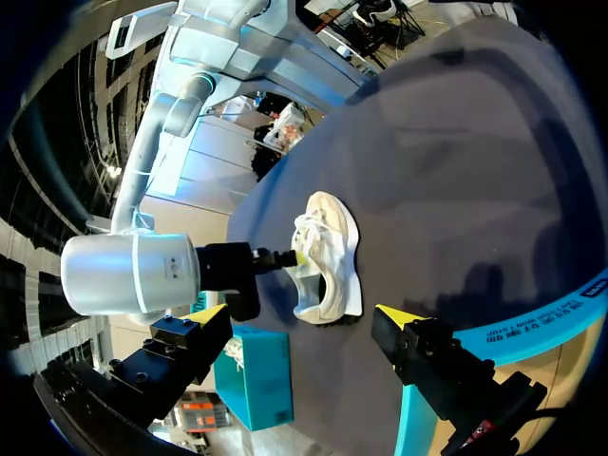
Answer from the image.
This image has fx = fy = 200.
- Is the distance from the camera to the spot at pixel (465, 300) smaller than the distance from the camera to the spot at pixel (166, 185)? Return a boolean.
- True
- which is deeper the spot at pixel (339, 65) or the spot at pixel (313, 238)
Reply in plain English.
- Of the two, the spot at pixel (339, 65) and the spot at pixel (313, 238), the farther is the spot at pixel (339, 65).
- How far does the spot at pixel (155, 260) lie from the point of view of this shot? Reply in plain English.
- From the lens, the spot at pixel (155, 260) is about 17.4 cm away.
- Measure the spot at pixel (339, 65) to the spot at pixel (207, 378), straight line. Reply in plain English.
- The distance from the spot at pixel (339, 65) to the spot at pixel (207, 378) is 332.6 cm.
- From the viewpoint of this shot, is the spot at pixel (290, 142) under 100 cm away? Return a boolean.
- False
